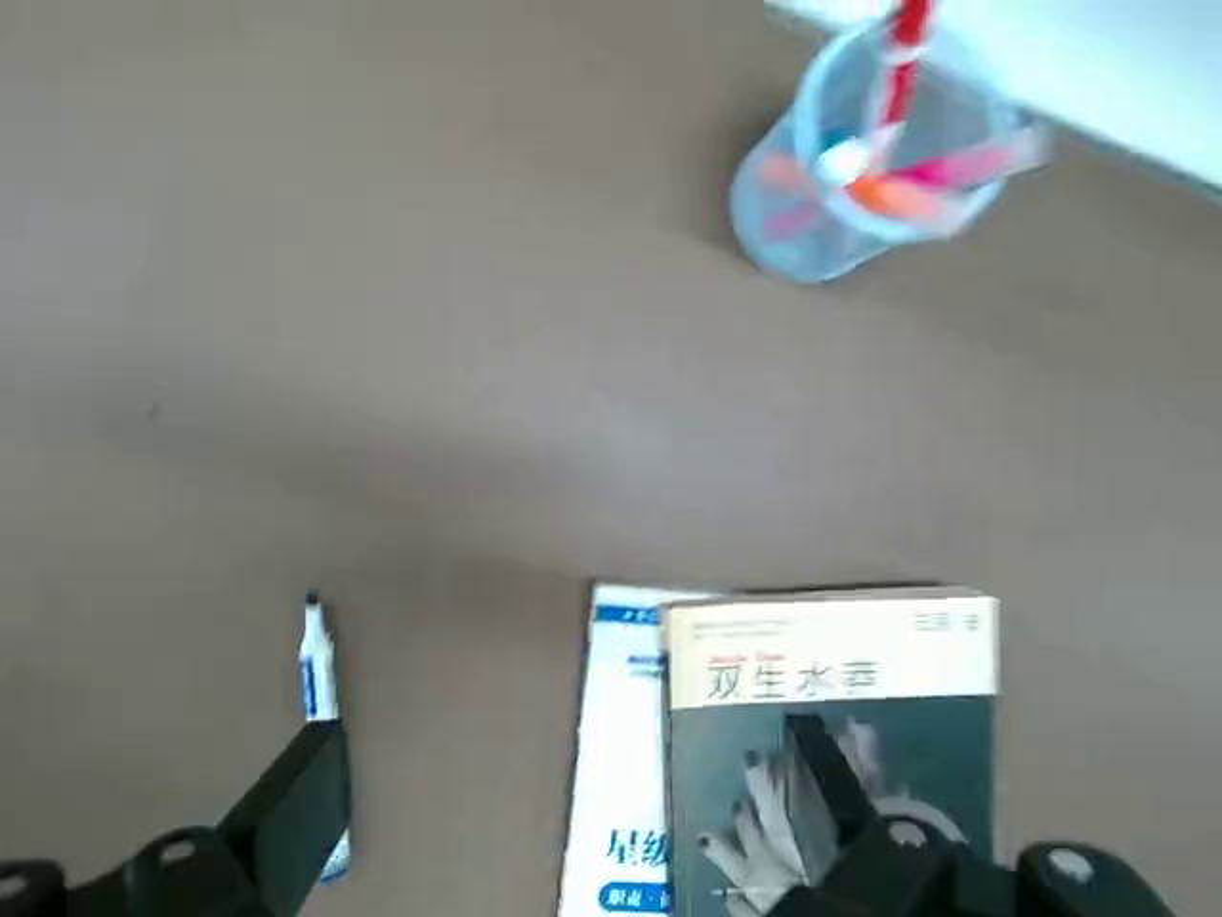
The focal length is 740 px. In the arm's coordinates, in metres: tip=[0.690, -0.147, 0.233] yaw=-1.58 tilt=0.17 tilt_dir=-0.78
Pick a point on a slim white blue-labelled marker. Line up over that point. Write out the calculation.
Slim white blue-labelled marker: at (316, 658)
Spot straight below the gripper: (547, 572)
Offset right in the picture ≈ -0.112 m
Offset up in the picture ≈ -0.038 m
Picture right, in the arm's axes = (cos(yaw), sin(yaw)) = (cos(-1.58), sin(-1.58)) = (-0.009, -1.000)
Picture up, in the arm's axes = (-sin(yaw), cos(yaw)) = (1.000, -0.009)
Move = offset right × picture right + offset up × picture up = -0.112 × (-0.009, -1.000) + (-0.038) × (1.000, -0.009) = (-0.037, 0.112) m
Goal = tip + move = (0.690, -0.147) + (-0.037, 0.112) = (0.653, -0.035) m
Distance to move = √((-0.037)² + 0.112²) = 0.118 m
Lined up before the move (within 0.02 m)? 0.118 ≥ 0.02, so no
